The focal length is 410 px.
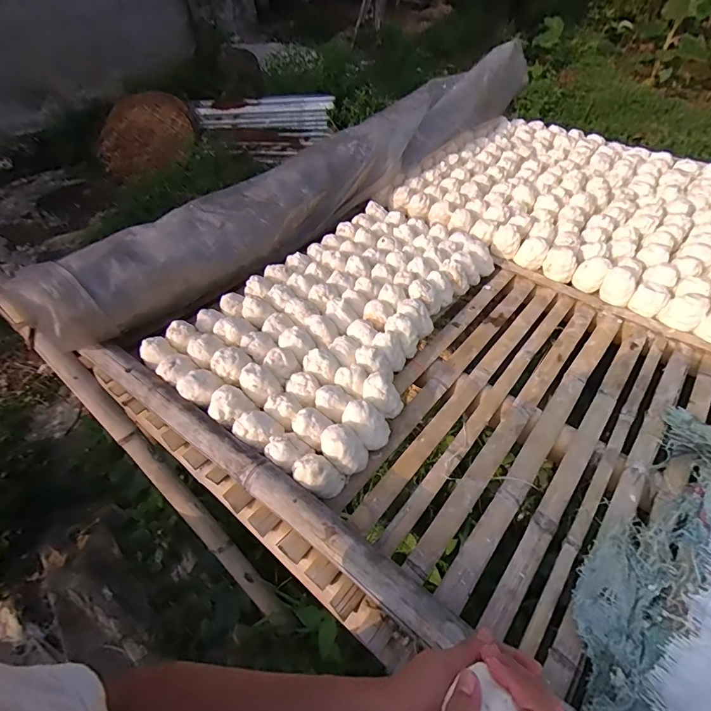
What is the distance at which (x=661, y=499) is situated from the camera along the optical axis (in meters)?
0.731

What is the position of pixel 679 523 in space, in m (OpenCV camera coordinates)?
(0.557, 0.288, 0.696)

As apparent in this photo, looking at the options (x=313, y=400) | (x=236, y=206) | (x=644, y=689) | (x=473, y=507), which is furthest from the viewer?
(x=236, y=206)

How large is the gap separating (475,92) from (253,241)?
1.136m

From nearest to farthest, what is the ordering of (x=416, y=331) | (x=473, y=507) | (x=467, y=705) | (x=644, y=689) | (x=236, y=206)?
(x=467, y=705)
(x=644, y=689)
(x=473, y=507)
(x=416, y=331)
(x=236, y=206)

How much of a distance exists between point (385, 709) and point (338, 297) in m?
0.765

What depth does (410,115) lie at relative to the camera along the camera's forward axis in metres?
1.391

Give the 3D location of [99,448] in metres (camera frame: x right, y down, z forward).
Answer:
(-0.807, 0.293, 1.279)

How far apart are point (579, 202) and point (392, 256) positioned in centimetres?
67.2

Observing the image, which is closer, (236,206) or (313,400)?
(313,400)

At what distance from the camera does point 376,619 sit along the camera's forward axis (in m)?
0.597

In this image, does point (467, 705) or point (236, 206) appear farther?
point (236, 206)

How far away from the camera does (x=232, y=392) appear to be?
751mm

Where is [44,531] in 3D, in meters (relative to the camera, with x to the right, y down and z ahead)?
(-0.968, 0.546, 1.259)

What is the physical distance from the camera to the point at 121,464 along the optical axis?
1206 millimetres

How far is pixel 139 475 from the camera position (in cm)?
118.2

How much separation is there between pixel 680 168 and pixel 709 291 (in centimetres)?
71.9

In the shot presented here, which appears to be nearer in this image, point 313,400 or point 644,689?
point 644,689

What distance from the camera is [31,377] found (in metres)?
1.625

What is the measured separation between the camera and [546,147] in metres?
1.542

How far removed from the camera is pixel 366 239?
112.7 cm

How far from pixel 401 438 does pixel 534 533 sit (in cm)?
27.9

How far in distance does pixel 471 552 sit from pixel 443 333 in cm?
51.5
